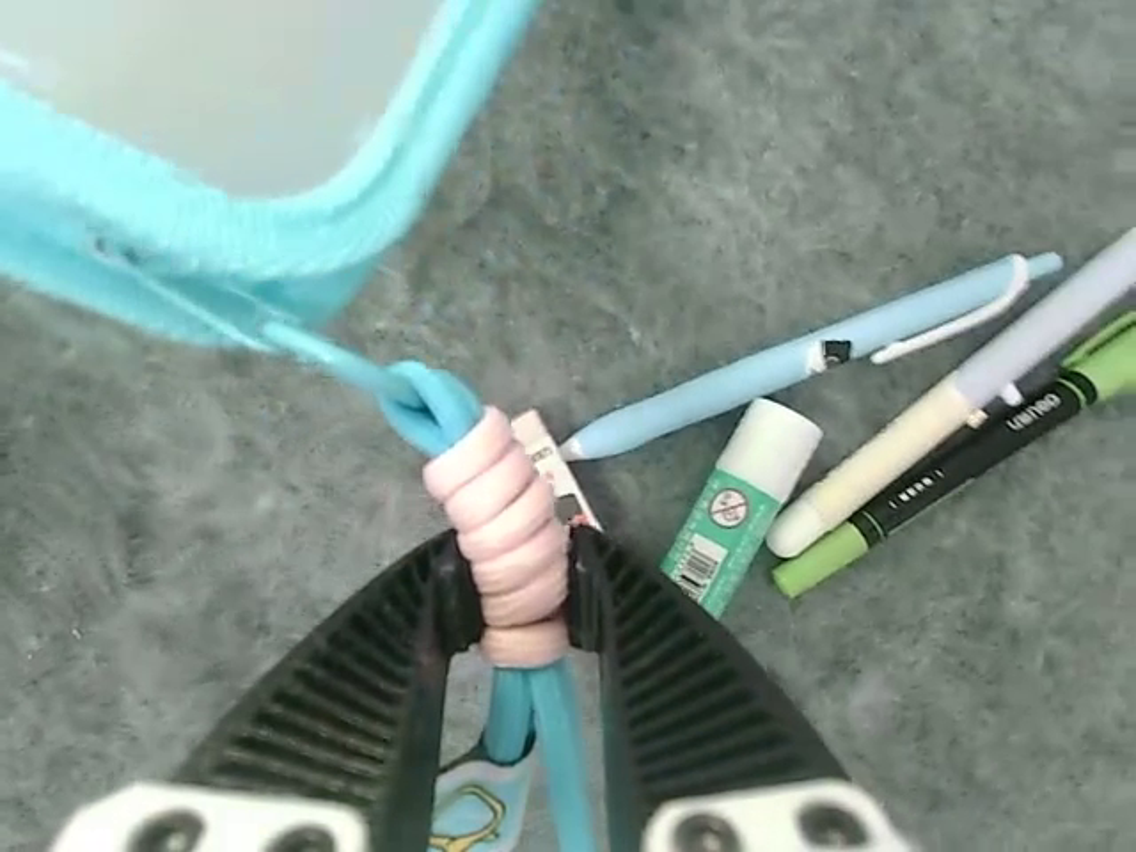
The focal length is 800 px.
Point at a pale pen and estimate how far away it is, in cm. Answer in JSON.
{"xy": [959, 418], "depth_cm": 22.7}
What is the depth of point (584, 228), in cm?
22.7
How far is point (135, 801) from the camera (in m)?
0.074
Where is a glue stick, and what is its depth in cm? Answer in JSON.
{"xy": [737, 515], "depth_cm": 20.8}
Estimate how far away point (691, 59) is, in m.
0.234
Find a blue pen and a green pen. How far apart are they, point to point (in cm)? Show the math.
Blue pen: pixel (799, 364), depth ≈ 22.1 cm
Green pen: pixel (961, 460), depth ≈ 22.7 cm
Difference in the image plane ≈ 5.4 cm
Depth difference = 22.7 - 22.1 = 0.6 cm
Straight-line distance = √(difference in the image plane² + depth difference²) = √(5.4² + 0.6²) = 5.4 cm
